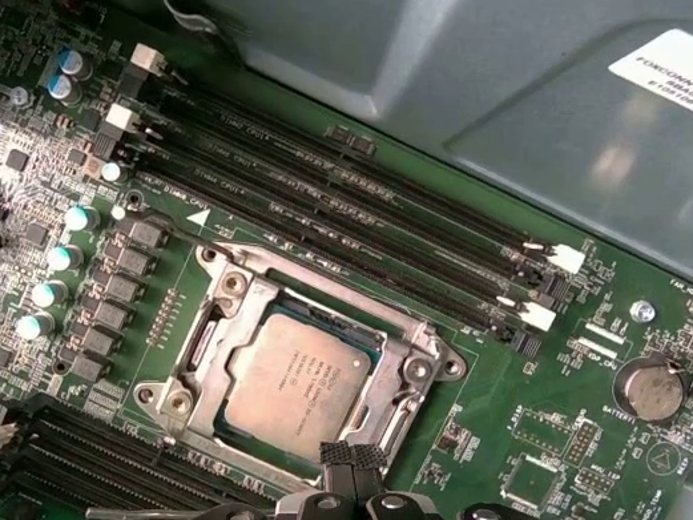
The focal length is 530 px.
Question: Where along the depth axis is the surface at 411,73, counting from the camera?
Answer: Roughly 122 mm.

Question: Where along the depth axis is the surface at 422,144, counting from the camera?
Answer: Roughly 176 mm.

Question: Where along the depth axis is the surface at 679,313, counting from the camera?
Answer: Roughly 191 mm.

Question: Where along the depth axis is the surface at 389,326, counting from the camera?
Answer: Roughly 185 mm.

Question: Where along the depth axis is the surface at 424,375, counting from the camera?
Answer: Roughly 182 mm.

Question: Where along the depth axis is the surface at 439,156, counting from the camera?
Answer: Roughly 181 mm.

